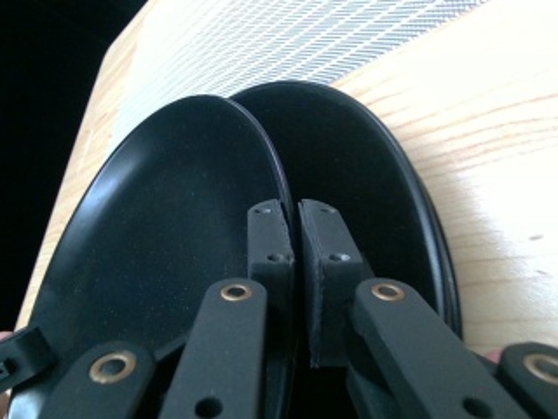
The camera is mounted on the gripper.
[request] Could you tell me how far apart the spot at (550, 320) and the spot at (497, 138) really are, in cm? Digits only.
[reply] 5.9
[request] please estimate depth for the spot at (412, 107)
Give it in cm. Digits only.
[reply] 15.9
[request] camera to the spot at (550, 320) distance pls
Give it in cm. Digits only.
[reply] 10.5
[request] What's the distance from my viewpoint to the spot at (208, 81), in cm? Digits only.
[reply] 30.8
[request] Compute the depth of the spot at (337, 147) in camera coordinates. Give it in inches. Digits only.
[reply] 5.2
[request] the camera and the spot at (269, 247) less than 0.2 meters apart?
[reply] yes
